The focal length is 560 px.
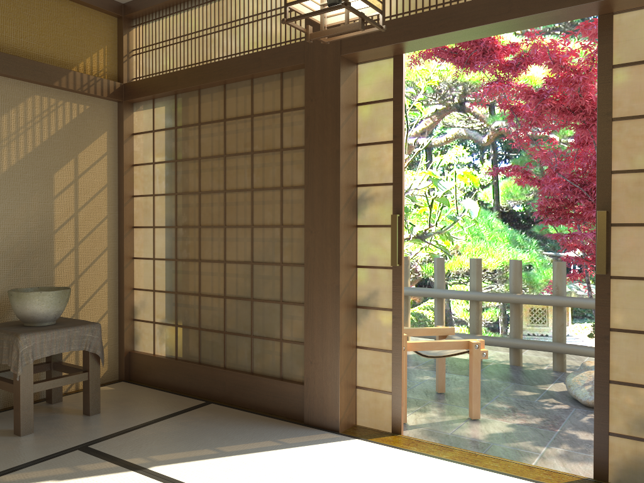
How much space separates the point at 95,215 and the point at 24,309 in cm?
111

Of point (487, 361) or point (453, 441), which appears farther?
point (487, 361)

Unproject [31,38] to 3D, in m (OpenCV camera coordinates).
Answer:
(-2.02, -1.42, 3.89)

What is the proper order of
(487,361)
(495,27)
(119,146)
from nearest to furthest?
1. (495,27)
2. (119,146)
3. (487,361)

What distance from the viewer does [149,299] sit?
441 cm

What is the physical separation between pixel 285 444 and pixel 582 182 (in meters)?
4.05

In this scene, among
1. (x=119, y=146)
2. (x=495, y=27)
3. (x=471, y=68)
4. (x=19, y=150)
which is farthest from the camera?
(x=471, y=68)

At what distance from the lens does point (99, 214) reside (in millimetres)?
4343

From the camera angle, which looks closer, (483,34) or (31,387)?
(483,34)

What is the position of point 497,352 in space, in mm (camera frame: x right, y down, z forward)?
(2039, 1292, 6492)

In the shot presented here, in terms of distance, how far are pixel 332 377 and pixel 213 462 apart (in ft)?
2.76

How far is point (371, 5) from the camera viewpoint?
5.47 feet

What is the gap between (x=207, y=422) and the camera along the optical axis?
11.4 ft

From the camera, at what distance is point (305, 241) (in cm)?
343

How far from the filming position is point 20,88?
12.6 ft

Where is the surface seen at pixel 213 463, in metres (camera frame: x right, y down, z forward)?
(-0.55, 1.13, 2.84)

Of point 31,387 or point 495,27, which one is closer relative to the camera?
point 495,27

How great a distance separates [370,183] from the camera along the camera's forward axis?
134 inches

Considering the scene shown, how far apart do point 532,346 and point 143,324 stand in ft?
11.5

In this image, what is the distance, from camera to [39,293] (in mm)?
3388

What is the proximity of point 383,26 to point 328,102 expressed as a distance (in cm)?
162

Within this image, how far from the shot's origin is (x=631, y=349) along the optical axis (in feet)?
8.59

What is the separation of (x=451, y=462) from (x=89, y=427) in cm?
213
